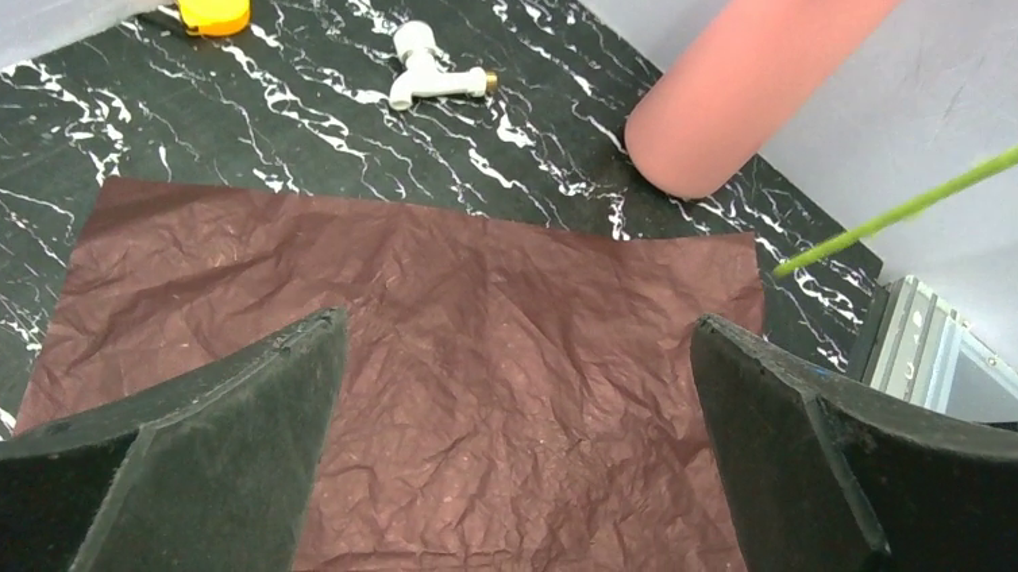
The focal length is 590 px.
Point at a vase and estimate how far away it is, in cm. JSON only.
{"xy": [759, 61], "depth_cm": 47.3}
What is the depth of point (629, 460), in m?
0.462
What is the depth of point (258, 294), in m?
0.422
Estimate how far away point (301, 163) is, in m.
0.482
